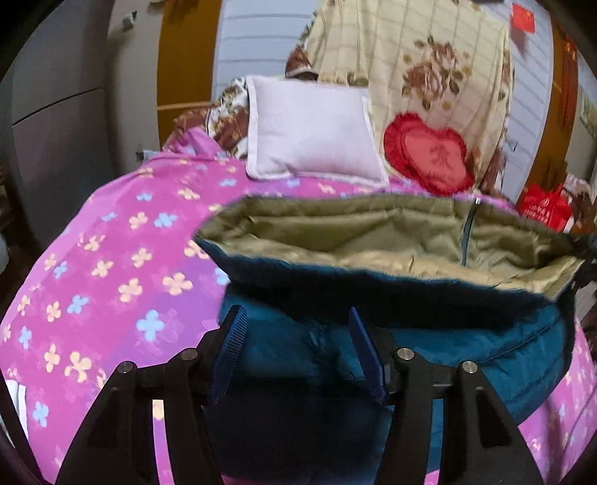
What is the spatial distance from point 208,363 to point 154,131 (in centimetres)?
137.0

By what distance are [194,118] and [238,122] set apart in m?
0.166

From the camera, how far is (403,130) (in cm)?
74.1

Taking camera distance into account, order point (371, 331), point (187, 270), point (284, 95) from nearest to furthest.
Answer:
point (371, 331)
point (187, 270)
point (284, 95)

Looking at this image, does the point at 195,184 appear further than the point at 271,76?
No

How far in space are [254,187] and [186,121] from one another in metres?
0.422

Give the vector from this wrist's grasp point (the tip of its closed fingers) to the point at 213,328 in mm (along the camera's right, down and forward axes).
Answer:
(-95, 52, 103)

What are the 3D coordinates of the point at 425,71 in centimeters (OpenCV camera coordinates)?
(48.3, -68.4, 57.5)

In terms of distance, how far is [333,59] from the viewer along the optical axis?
1.880 feet

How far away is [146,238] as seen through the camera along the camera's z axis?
321mm

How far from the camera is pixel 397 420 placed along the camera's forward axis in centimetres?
4.5

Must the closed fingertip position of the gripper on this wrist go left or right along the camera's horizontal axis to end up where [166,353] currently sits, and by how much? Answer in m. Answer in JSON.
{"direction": "left", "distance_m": 0.141}

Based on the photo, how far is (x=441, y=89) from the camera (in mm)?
611

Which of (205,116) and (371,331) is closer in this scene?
(371,331)

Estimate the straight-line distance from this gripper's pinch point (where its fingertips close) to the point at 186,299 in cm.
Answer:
18.9

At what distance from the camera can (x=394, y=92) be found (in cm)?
66.9

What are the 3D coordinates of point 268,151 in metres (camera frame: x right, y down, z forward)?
(-0.076, -0.247, 0.533)

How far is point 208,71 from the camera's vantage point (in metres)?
0.737

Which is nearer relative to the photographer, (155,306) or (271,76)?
(155,306)

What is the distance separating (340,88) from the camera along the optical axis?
2.015 ft

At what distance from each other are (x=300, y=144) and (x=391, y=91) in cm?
49.8

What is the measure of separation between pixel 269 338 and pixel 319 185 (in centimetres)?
46.8

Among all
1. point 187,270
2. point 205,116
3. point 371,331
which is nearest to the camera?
point 371,331

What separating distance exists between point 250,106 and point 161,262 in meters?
0.521

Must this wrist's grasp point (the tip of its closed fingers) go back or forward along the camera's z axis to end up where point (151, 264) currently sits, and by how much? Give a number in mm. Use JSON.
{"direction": "forward", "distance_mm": 156}

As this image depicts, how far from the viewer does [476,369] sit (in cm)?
5.6

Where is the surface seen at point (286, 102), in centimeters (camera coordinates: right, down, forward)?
(-3.4, -42.0, 55.6)
